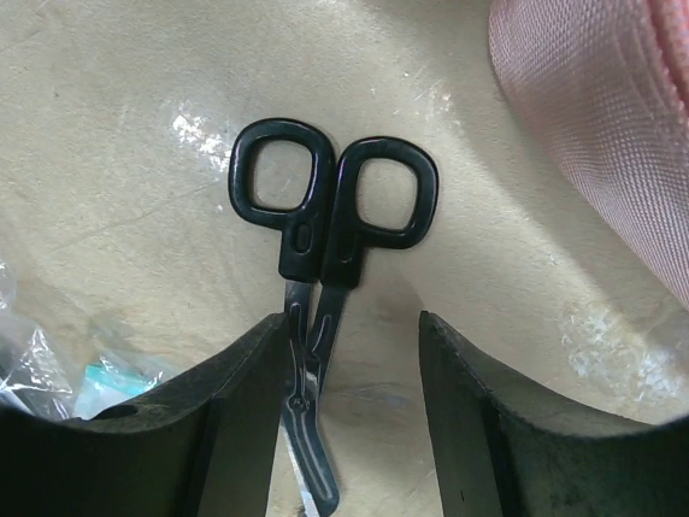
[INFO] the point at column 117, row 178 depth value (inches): 5.9
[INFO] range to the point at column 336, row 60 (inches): 5.4
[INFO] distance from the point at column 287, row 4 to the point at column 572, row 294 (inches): 4.8
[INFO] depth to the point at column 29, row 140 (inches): 5.8
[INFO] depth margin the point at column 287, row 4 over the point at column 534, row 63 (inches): 1.2
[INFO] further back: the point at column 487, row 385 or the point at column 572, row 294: point at column 572, row 294
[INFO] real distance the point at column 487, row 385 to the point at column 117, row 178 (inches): 4.9
